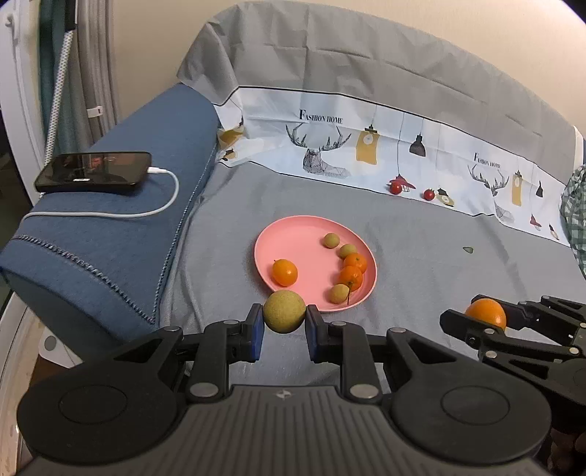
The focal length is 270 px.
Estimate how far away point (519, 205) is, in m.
0.710
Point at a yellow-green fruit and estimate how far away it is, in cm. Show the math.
Position in the image: (284, 309)
Endpoints: (271, 329), (296, 293)
Size in pixels = √((296 - 271)² + (329 - 293)²) = 44 px
Actual size ≈ 2.4 cm
Depth = focal length × actual size / size in pixels = 270 × 2.4 / 44 = 14.7 cm
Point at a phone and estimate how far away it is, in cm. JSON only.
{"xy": [114, 172], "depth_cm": 27.6}
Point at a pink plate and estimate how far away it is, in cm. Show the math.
Position in the image: (293, 238)
Endpoints: (258, 236), (374, 286)
Size in pixels = √((374 - 258)² + (286 - 236)²) = 126 px
Actual size ≈ 20.1 cm
Depth = focal length × actual size / size in pixels = 270 × 20.1 / 126 = 43.1 cm
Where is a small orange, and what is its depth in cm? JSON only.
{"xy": [485, 309], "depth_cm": 15.5}
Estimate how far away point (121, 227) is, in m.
0.258
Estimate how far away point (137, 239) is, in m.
0.274
